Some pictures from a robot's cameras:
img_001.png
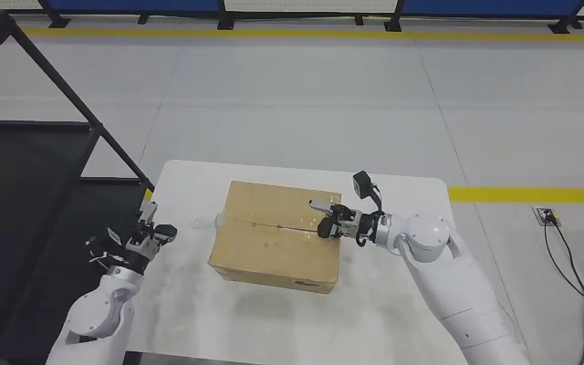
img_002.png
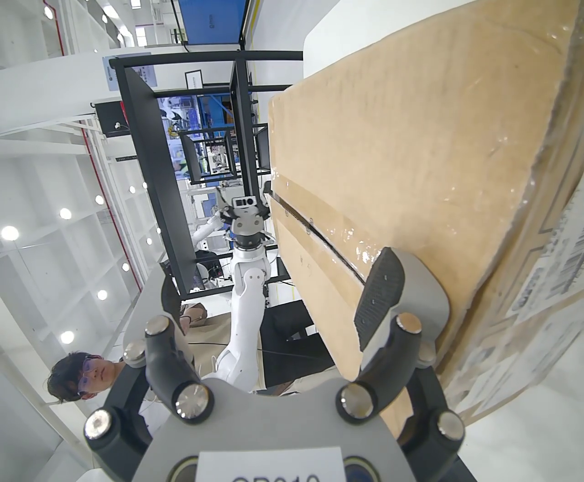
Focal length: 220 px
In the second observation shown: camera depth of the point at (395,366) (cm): 6.3
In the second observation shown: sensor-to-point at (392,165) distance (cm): 10.1
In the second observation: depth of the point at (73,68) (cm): 269.8
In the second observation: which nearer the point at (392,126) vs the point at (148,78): point at (392,126)
